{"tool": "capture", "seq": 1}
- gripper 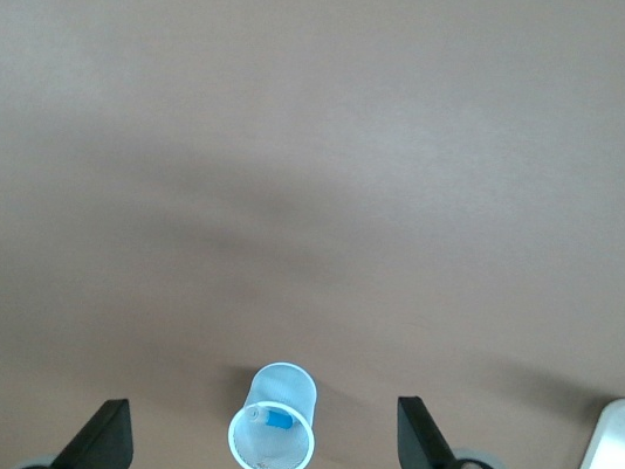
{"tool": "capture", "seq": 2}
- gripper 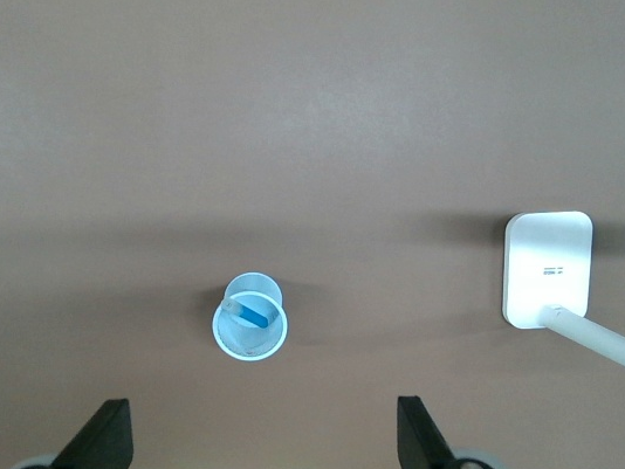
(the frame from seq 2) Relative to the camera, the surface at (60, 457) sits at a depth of 0.11 m.
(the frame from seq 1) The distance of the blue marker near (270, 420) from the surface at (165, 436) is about 0.15 m.
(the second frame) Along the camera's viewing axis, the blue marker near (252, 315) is 0.62 m out.
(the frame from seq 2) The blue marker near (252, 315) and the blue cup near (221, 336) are 0.08 m apart.
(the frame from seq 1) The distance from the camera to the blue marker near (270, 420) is 0.54 m.
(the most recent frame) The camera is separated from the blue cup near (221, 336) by 0.55 m.
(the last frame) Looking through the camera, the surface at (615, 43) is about 0.62 m away.
